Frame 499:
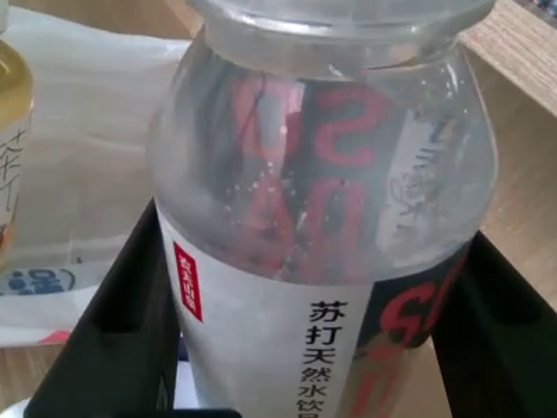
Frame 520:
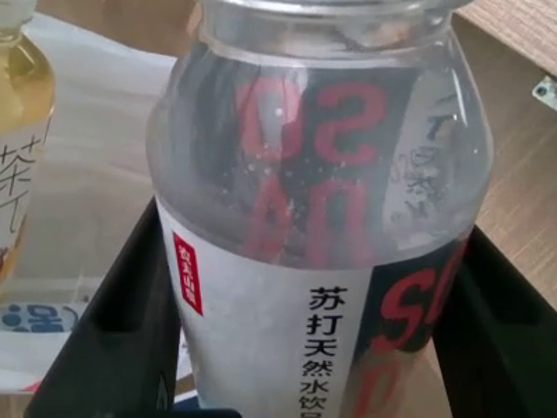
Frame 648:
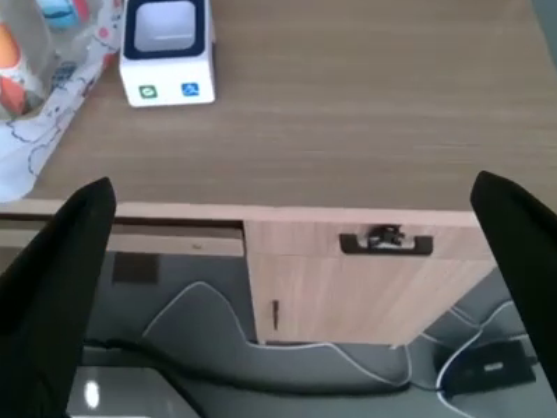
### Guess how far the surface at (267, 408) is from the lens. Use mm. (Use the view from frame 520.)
94 mm

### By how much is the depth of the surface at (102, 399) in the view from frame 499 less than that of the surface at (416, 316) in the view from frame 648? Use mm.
717 mm

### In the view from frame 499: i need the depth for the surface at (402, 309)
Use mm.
78 mm

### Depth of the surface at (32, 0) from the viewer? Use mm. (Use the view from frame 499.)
569 mm

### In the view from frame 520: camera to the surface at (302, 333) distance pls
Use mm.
77 mm

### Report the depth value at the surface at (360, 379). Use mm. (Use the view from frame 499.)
89 mm

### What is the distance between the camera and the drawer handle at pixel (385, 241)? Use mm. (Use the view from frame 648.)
512 mm

